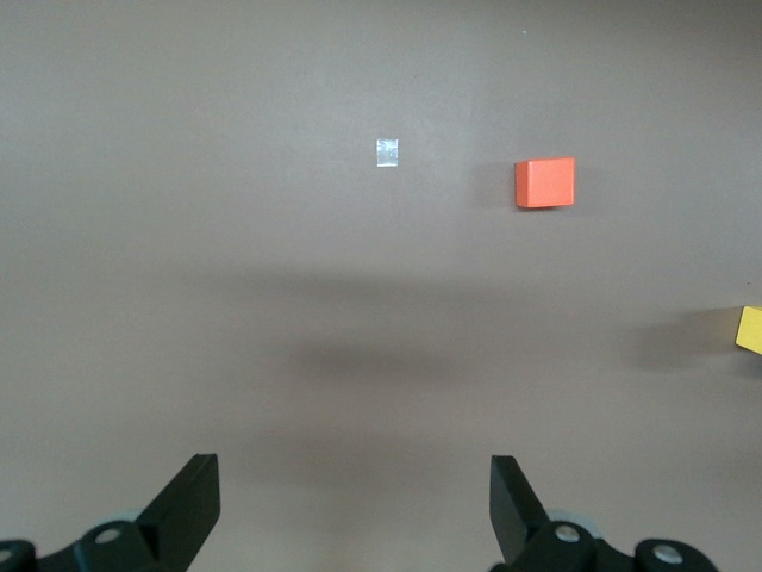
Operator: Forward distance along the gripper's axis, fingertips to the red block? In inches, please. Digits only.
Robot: 13.0
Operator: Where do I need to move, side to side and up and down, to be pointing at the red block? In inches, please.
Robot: right: 6.9, then up: 5.9
